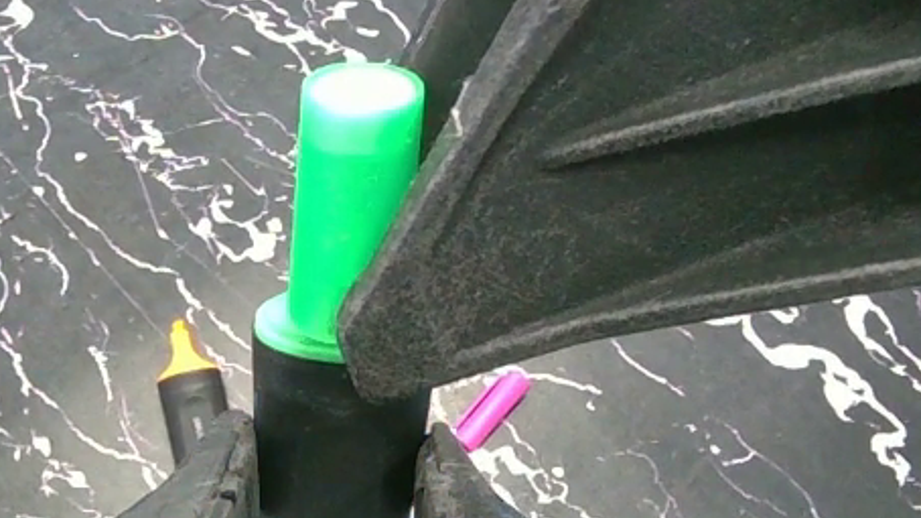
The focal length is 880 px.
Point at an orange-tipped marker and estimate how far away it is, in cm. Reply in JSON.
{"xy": [191, 382], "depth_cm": 37.2}
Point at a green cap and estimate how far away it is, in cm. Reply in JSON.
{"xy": [358, 133], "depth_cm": 10.6}
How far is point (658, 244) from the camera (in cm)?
10.1
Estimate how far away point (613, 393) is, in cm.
39.8
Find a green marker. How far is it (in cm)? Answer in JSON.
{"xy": [339, 441], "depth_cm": 13.1}
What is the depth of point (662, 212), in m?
0.10
